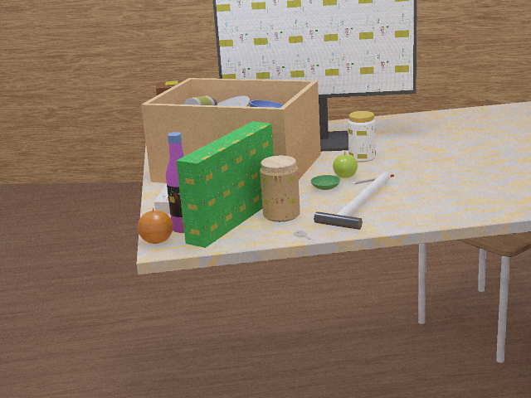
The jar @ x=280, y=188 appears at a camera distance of 1.82 m.
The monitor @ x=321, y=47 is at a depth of 2.28 m.
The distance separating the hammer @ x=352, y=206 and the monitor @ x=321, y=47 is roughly 0.63 m.
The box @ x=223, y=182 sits 1.77 m from the camera.
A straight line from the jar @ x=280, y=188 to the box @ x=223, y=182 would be 0.14 m long.
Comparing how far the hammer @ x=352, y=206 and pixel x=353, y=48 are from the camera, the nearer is the hammer @ x=352, y=206.
